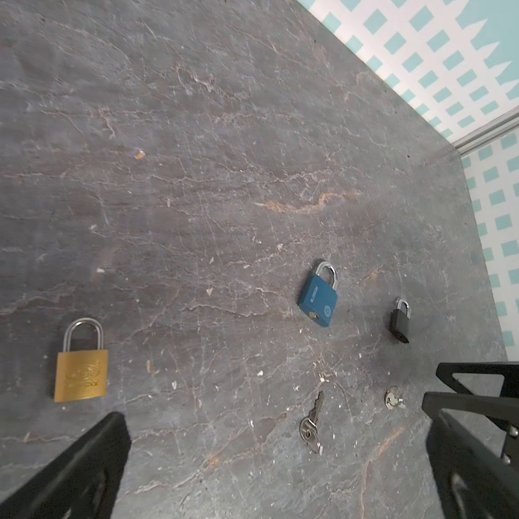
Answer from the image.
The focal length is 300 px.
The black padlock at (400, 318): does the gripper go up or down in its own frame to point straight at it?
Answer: down
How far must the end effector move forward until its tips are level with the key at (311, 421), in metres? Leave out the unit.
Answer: 0.117
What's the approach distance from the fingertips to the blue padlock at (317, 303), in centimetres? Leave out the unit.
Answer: 18.0
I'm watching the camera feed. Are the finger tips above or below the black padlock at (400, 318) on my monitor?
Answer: below
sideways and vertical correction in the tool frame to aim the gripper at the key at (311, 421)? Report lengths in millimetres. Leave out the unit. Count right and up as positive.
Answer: 33, -152
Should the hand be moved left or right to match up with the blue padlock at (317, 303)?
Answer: right
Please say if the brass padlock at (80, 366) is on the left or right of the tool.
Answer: left
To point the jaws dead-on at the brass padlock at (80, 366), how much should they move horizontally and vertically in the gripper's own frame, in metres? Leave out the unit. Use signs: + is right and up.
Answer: -0.108, -0.038
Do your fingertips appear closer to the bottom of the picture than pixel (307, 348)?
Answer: yes
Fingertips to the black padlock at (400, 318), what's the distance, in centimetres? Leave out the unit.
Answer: 32.8
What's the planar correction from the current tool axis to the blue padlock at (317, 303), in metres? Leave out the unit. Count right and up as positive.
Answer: 0.042, -0.078
